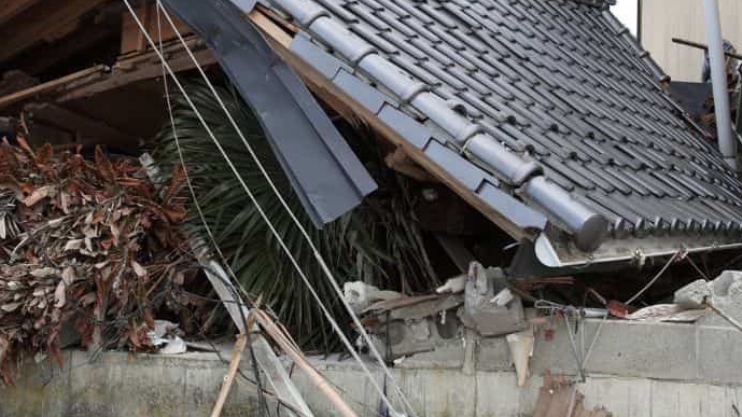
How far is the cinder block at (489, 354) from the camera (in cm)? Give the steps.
Opposite edges: (470, 353), (511, 353)
Real size ~ 19.8 cm
Apparent size = 511 - 470 = 41 px
Focal length ~ 980 px
Distance = focal length * real size / apparent size = 980 * 19.8 / 41 = 473.3 cm
